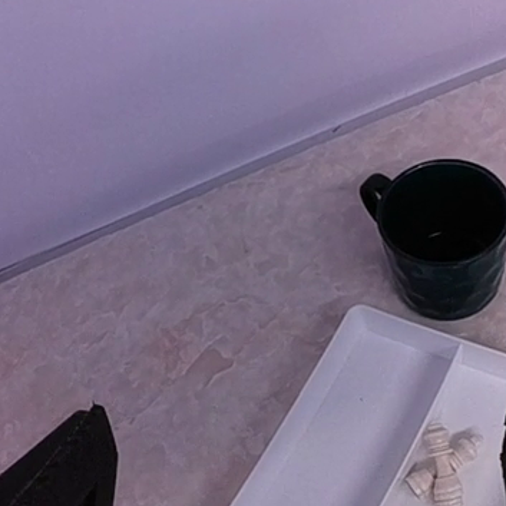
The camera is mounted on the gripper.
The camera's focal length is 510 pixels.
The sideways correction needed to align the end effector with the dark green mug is 10.7 cm right.
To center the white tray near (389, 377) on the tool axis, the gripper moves 6.2 cm right and 17.9 cm down.
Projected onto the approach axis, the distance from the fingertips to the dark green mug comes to 25.9 cm.
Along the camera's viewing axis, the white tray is 33.5 cm out.
